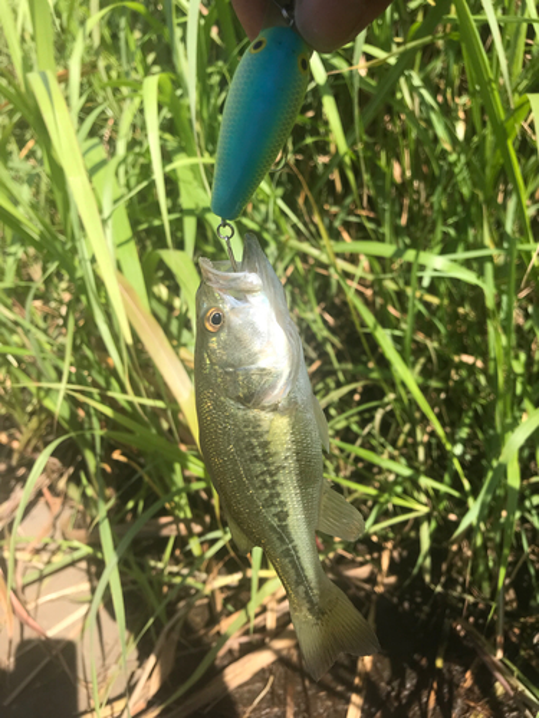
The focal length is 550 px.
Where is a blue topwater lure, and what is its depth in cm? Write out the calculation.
Position in the image: (258, 115)
Opposite edges: (223, 218), (289, 28)
Size in the image = √((289 - 223)² + (218 - 28)²) = 201 px
Real size ≈ 6.5 cm
Depth = focal length × real size / size in the image = 550 × 6.5 / 201 = 17.8 cm
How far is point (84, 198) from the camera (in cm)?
23.4
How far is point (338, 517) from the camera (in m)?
0.228
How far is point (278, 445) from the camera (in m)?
0.217
